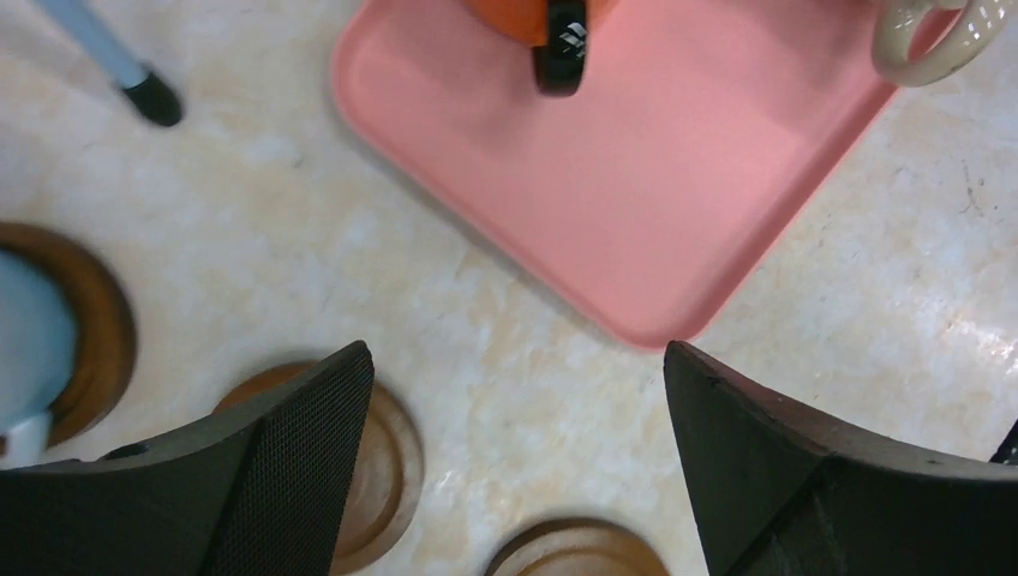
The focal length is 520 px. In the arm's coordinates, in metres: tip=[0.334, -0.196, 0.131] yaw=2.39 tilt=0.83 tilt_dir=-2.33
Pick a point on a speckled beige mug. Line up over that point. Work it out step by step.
Speckled beige mug: pixel (977, 27)
Spot straight below the gripper: (514, 318)
Gap right in the picture ≈ 0.165 m
Gap up in the picture ≈ 0.113 m
Picture right, in the arm's axes = (cos(yaw), sin(yaw)) = (cos(2.39), sin(2.39)) = (-0.731, 0.683)
Picture up, in the arm's axes = (-sin(yaw), cos(yaw)) = (-0.683, -0.731)
Move = gap right * picture right + gap up * picture up = 0.165 * (-0.731, 0.683) + 0.113 * (-0.683, -0.731) = (-0.198, 0.030) m
Target = tip + move = (0.334, -0.196) + (-0.198, 0.030) = (0.136, -0.166) m
Distance to move = sqrt((-0.198)^2 + 0.030^2) = 0.200 m
Lined up to begin with (within 0.02 m)? 0.200 >= 0.02, so no
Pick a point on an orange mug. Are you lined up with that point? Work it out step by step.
Orange mug: pixel (549, 24)
Spot straight below the gripper: (514, 318)
Gap right in the picture ≈ 0.011 m
Gap up in the picture ≈ 0.110 m
Picture right, in the arm's axes = (cos(yaw), sin(yaw)) = (cos(2.39), sin(2.39)) = (-0.731, 0.683)
Picture up, in the arm's axes = (-sin(yaw), cos(yaw)) = (-0.683, -0.731)
Move = gap right * picture right + gap up * picture up = 0.011 * (-0.731, 0.683) + 0.110 * (-0.683, -0.731) = (-0.083, -0.073) m
Target = tip + move = (0.334, -0.196) + (-0.083, -0.073) = (0.251, -0.269) m
Distance to move = sqrt((-0.083)^2 + (-0.073)^2) = 0.111 m
Lined up (within 0.02 m)? 0.111 >= 0.02, so no
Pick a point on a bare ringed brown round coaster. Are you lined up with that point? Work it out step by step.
Bare ringed brown round coaster: pixel (570, 546)
Spot straight below the gripper: (514, 318)
Gap right in the picture ≈ 0.030 m
Gap up in the picture ≈ -0.118 m
Picture right, in the arm's axes = (cos(yaw), sin(yaw)) = (cos(2.39), sin(2.39)) = (-0.731, 0.683)
Picture up, in the arm's axes = (-sin(yaw), cos(yaw)) = (-0.683, -0.731)
Move = gap right * picture right + gap up * picture up = 0.030 * (-0.731, 0.683) + (-0.118) * (-0.683, -0.731) = (0.059, 0.107) m
Target = tip + move = (0.334, -0.196) + (0.059, 0.107) = (0.393, -0.089) m
Distance to move = sqrt(0.059^2 + 0.107^2) = 0.122 m
Lined up (within 0.02 m)? 0.122 >= 0.02, so no
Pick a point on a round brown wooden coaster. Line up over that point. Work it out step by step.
Round brown wooden coaster: pixel (87, 401)
Spot straight below the gripper: (514, 318)
Gap right in the picture ≈ -0.202 m
Gap up in the picture ≈ -0.039 m
Picture right, in the arm's axes = (cos(yaw), sin(yaw)) = (cos(2.39), sin(2.39)) = (-0.731, 0.683)
Picture up, in the arm's axes = (-sin(yaw), cos(yaw)) = (-0.683, -0.731)
Move = gap right * picture right + gap up * picture up = -0.202 * (-0.731, 0.683) + (-0.039) * (-0.683, -0.731) = (0.174, -0.109) m
Target = tip + move = (0.334, -0.196) + (0.174, -0.109) = (0.508, -0.305) m
Distance to move = sqrt(0.174^2 + (-0.109)^2) = 0.205 m
Lined up to begin with (within 0.02 m)? 0.205 >= 0.02, so no
